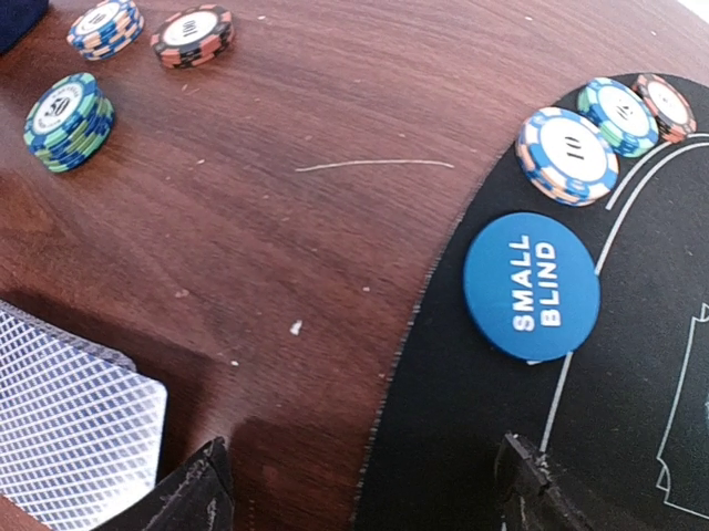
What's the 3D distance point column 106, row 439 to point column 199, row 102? Around 12.9cm, point to point.
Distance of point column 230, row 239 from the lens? Approximately 11.8cm.
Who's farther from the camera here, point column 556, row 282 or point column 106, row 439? Point column 556, row 282, I'd say.
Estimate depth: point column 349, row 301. The camera is 11.2cm from point column 349, row 301.
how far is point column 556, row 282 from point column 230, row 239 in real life Approximately 10.6cm.
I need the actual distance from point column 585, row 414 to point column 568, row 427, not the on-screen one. About 0.8cm.
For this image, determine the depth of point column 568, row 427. It's about 9.8cm away.
